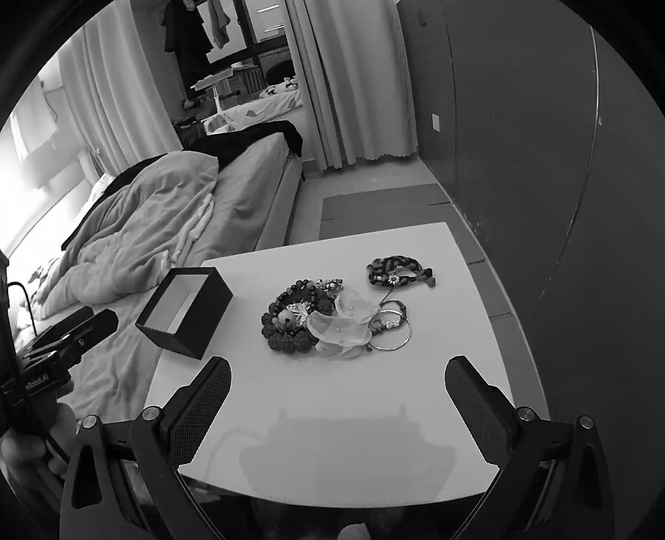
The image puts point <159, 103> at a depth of 118.6 centimetres.
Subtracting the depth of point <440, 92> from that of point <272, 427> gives -66.3 centimetres.
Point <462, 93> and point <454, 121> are 17.9 centimetres apart.
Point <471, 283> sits 28.7 centimetres from the camera.
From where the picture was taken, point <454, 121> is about 87.3 centimetres away.
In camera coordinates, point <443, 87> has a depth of 83.7 centimetres.
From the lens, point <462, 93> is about 69.9 centimetres away.
